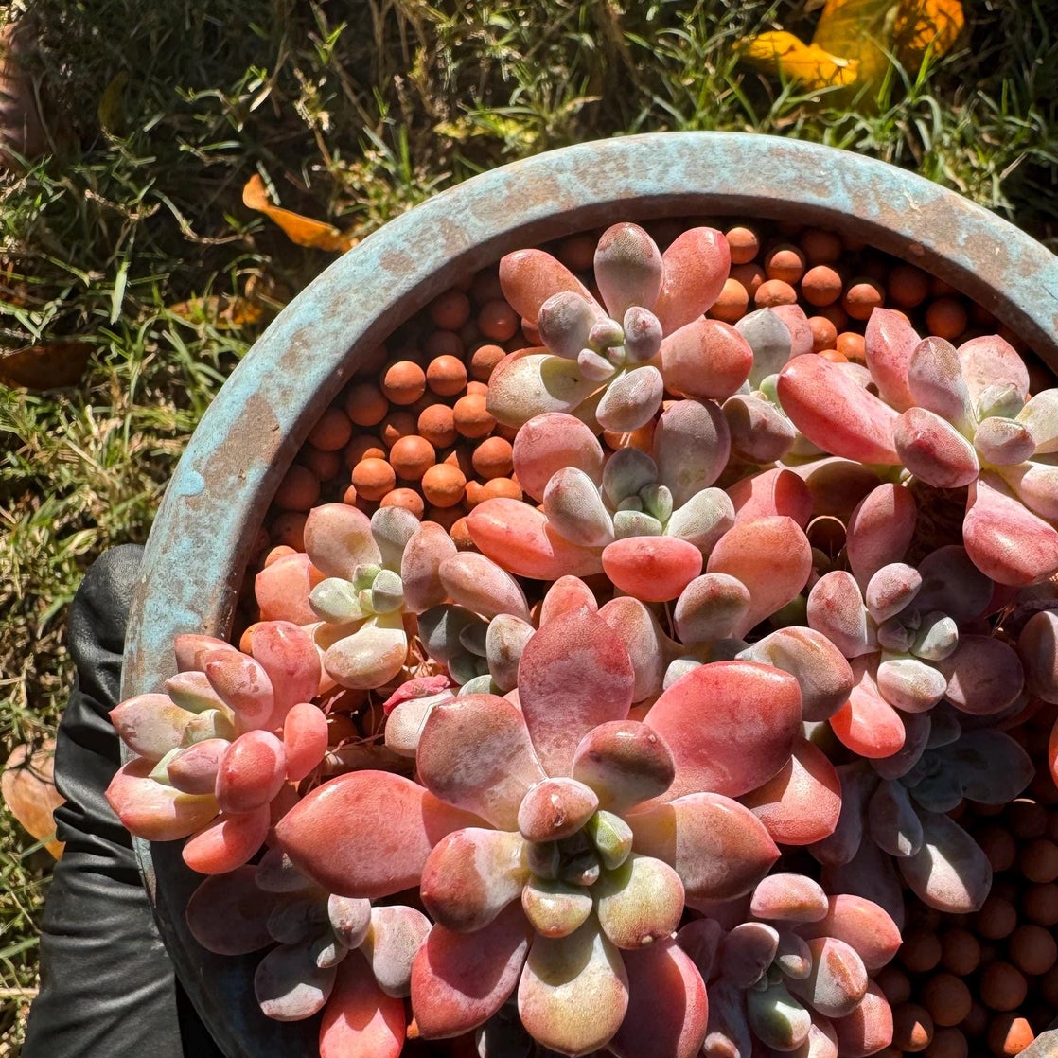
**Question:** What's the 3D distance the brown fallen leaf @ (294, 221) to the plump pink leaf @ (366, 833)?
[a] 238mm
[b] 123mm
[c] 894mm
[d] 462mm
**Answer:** [a]

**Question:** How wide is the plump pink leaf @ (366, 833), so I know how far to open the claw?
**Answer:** 18mm

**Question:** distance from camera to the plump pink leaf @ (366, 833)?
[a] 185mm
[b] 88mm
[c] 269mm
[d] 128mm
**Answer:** [c]

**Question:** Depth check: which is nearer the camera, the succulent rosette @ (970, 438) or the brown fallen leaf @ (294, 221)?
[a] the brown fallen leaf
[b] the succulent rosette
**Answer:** [b]

